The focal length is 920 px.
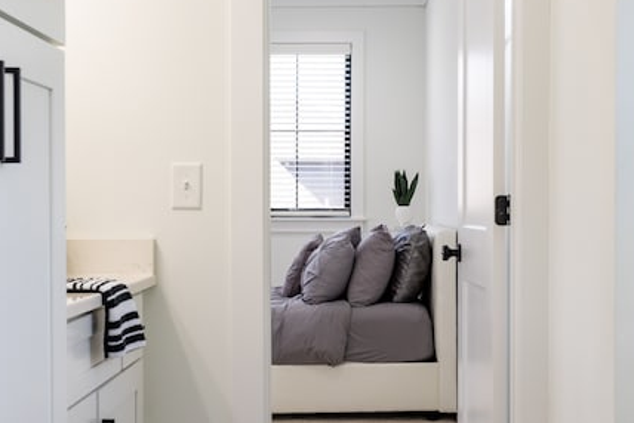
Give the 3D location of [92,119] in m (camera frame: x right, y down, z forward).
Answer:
(-0.62, -0.25, 2.56)

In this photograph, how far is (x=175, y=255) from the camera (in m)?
2.54

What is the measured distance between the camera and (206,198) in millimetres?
2532

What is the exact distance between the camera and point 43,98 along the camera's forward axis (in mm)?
1448

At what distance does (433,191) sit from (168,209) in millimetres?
3925

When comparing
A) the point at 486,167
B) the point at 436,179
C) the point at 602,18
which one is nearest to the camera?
the point at 602,18

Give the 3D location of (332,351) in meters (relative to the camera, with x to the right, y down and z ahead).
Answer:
(0.08, 0.69, 4.54)

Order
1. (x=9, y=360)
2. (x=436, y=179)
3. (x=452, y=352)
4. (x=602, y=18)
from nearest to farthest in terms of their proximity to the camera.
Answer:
(x=9, y=360)
(x=602, y=18)
(x=452, y=352)
(x=436, y=179)

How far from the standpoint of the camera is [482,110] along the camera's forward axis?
2.94 metres

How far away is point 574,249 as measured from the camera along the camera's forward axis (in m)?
2.19

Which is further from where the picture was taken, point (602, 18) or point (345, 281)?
point (345, 281)

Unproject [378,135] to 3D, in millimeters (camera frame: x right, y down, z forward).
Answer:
(460, -569, 6925)

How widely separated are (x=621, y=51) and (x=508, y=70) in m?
1.24

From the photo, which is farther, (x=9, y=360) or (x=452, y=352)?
(x=452, y=352)

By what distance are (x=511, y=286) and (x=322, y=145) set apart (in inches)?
177

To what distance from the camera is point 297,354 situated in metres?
4.56

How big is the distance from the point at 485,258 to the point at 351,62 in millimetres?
4286

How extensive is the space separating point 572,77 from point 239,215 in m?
0.93

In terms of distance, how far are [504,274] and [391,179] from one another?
13.8ft

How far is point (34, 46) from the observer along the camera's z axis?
4.64 feet

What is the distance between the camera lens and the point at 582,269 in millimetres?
2101

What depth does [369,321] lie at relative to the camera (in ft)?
15.1

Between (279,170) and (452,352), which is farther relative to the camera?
(279,170)
